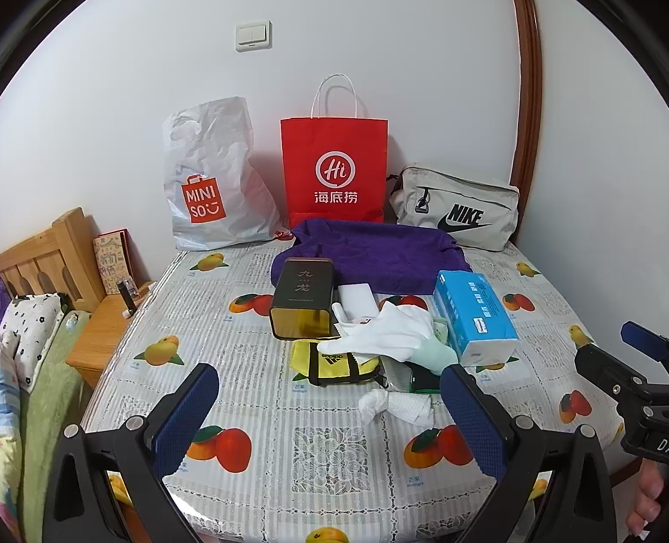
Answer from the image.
The z-distance from the camera to point <283, 132> is 50 centimetres.
In this photo, of point <225, 312> and point <425, 431>, the more distant one is point <225, 312>.
The depth of point <261, 183> is 55 centimetres.
The segment joining point <425, 431> and point <326, 394> has a length of 12 centimetres.
In this photo, of point <326, 394> and point <458, 114>, the more distant one is point <458, 114>.
